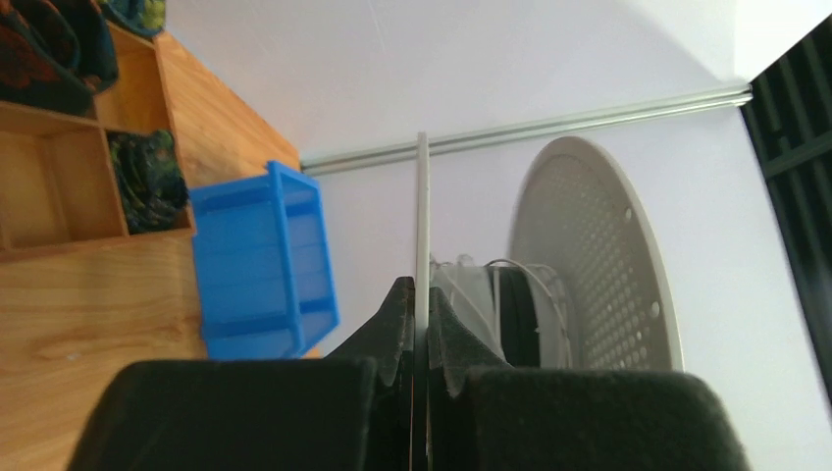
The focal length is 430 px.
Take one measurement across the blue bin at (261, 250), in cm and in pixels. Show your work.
Real span ≈ 17.3 cm
Opposite edges: (196, 273), (328, 252)
Apparent span = √((328 - 196)² + (273 - 252)²) = 134 px
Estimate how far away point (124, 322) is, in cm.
35.6
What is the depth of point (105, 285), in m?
0.344
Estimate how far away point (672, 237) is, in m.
0.878
